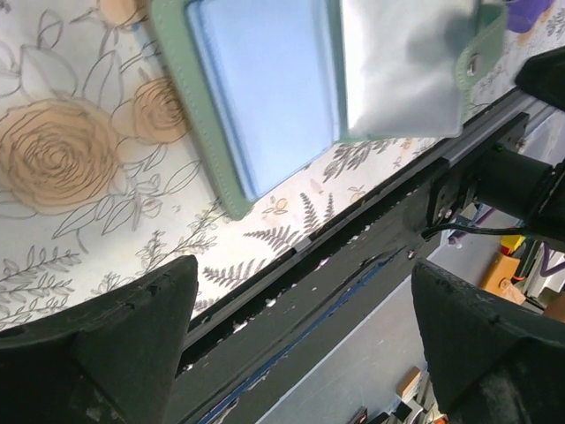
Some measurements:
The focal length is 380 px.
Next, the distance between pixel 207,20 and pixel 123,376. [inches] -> 4.6 in
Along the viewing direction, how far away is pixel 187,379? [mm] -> 234 mm
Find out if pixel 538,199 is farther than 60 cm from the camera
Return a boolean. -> false
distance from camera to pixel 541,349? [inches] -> 2.5 in
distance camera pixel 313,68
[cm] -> 18.1 cm
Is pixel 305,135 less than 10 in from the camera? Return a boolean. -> true
